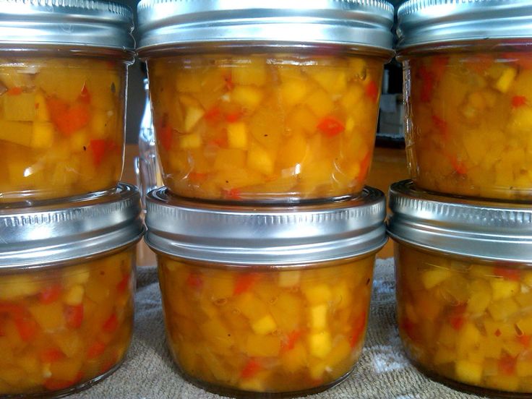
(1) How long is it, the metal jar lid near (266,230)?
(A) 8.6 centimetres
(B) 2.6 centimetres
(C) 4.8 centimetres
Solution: A
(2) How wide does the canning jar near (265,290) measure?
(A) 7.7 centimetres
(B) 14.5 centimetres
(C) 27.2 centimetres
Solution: A
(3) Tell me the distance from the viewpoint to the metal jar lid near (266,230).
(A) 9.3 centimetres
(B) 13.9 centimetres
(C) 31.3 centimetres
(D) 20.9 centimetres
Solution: C
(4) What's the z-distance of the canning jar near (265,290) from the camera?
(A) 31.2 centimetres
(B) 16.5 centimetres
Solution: A
